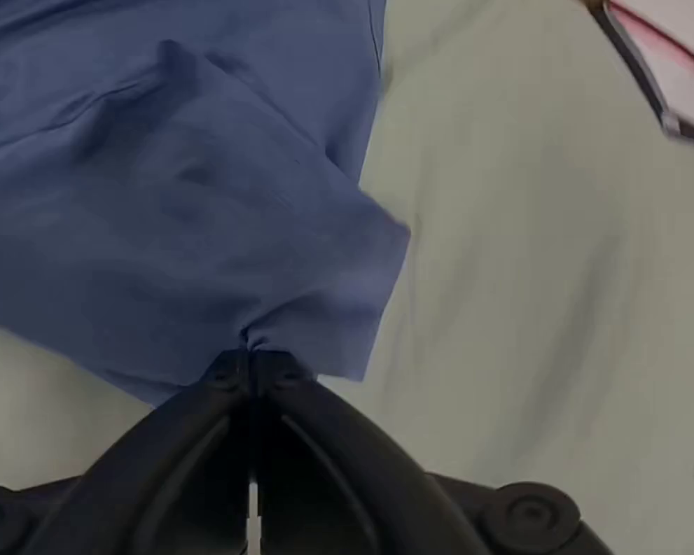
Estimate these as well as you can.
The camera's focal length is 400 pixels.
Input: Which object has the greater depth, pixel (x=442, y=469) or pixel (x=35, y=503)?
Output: Pixel (x=442, y=469).
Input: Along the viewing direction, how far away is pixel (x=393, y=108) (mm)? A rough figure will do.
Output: 185 mm.
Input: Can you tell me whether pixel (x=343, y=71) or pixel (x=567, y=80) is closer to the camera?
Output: Pixel (x=343, y=71).
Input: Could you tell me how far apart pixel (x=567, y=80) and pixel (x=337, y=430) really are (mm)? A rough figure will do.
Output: 278 mm.
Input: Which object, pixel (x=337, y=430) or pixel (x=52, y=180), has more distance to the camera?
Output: Pixel (x=52, y=180).
